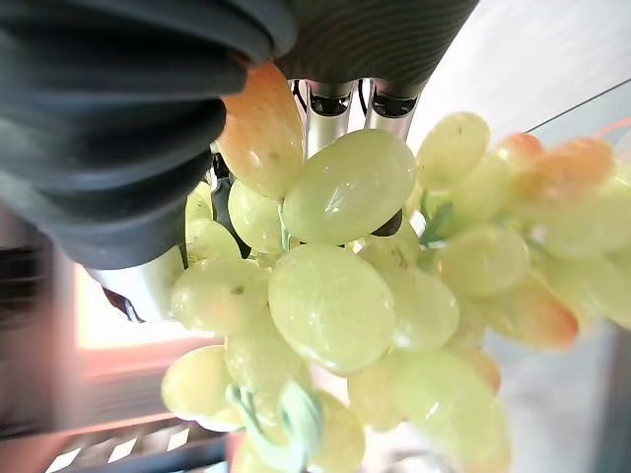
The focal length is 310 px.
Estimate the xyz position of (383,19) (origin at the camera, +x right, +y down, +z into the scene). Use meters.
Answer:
(0.016, -0.048, 0.063)

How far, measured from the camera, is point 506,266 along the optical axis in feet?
0.31

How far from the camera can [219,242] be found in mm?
107

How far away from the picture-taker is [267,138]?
0.08m

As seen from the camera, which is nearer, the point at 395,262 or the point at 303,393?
the point at 303,393

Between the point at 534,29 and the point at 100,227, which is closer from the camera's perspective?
the point at 100,227

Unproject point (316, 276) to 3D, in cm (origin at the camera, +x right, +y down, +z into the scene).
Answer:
(0.4, 0.6, 8.1)

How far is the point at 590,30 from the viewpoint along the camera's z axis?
0.66 metres

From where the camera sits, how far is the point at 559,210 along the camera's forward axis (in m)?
0.08

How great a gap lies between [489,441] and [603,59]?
3.064 feet

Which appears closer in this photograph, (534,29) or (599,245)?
(599,245)

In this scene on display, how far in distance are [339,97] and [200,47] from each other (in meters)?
0.08

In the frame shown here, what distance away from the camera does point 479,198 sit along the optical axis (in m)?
0.11

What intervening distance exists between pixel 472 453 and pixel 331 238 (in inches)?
2.42

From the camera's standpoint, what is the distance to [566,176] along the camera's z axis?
0.08m

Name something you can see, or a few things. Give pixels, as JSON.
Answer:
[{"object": "grapes", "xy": [345, 286]}]

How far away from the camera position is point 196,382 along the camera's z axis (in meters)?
0.09
